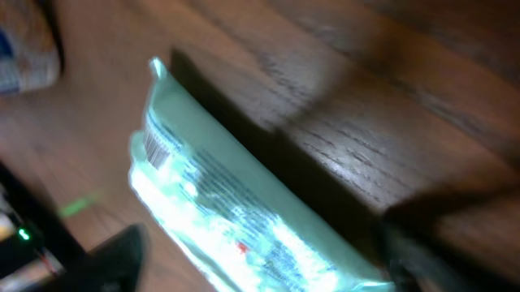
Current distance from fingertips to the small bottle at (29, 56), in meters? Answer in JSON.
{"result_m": 0.182}

